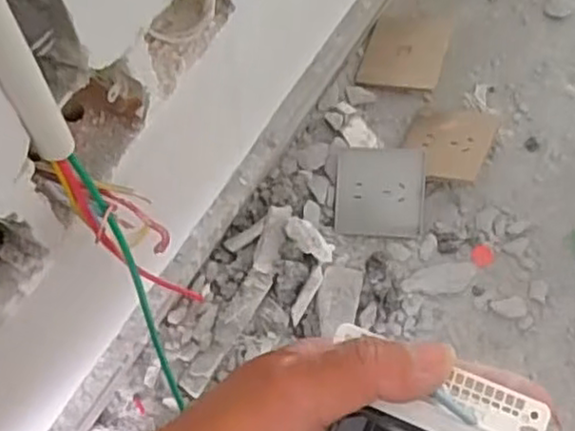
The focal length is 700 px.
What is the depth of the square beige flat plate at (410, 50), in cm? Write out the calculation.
Endpoints: (356, 81), (452, 20)
Real size ~ 11.8 cm
Apparent size = sqrt((452 - 356)**2 + (81 - 20)**2) = 114 px
Distance = focal length * real size / apparent size = 700 * 11.8 / 114 = 72.5 cm
